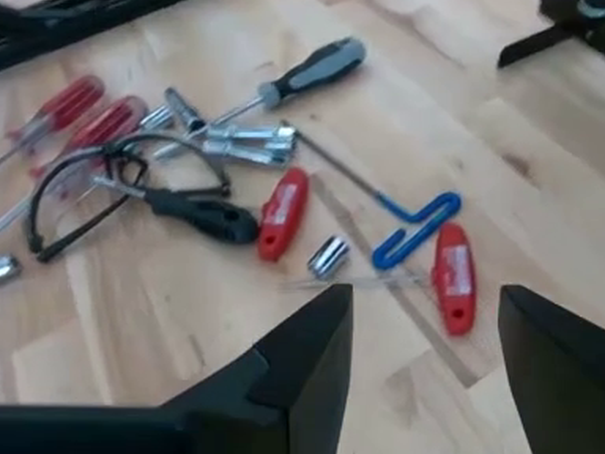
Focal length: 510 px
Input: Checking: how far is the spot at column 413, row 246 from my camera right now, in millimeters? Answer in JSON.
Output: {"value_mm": 333}
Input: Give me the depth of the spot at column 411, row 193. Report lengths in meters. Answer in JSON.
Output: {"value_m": 0.363}
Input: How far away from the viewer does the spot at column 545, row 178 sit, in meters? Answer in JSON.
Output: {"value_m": 0.345}
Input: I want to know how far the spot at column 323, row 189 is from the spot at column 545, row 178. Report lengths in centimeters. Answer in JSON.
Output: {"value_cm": 16.3}
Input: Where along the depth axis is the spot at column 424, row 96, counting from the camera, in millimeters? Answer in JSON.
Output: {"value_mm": 422}
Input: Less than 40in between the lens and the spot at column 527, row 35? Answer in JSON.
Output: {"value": true}
